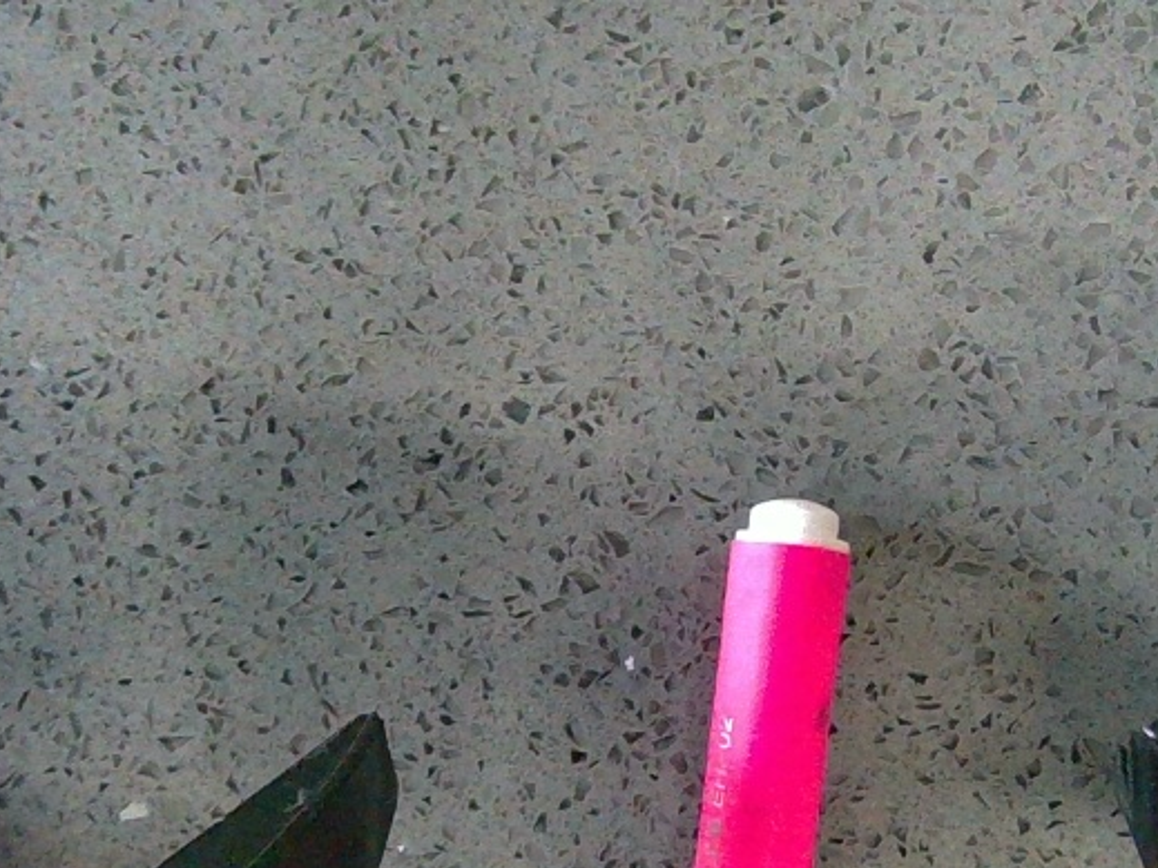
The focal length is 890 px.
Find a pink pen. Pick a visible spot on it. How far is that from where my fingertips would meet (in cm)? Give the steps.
Where the fingertips would meet: at (740, 745), depth ≈ 10.0 cm
Pink pen: at (786, 592), depth ≈ 10.6 cm
Ahead = object depth - fingertip depth = 10.6 - 10.0 = 0.6 cm
Right of the fingertips ≈ 0.6 cm
Down from the fingertips ≈ -1.7 cm
Total distance = √(ahead² + right² + down²) = √(0.6² + 0.6² + (-1.7)²) = 1.9 cm
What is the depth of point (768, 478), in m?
0.121
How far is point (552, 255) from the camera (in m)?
0.124
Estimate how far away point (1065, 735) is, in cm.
11.7
